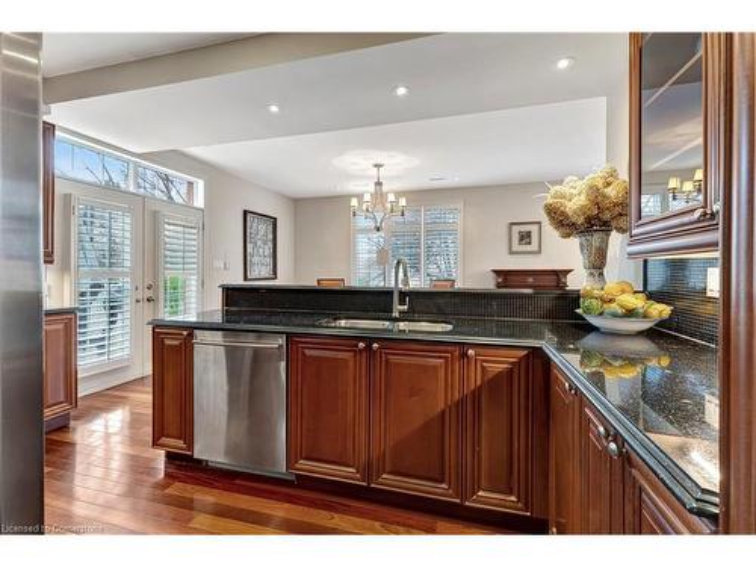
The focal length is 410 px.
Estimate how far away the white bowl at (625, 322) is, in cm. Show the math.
Edges: (575, 311), (661, 320)
Real size ≈ 38.3 cm
Size in pixels = √((661 - 575)² + (320 - 311)²) = 86 px
Depth = focal length · real size / size in pixels = 410 · 38.3 / 86 = 182.6 cm
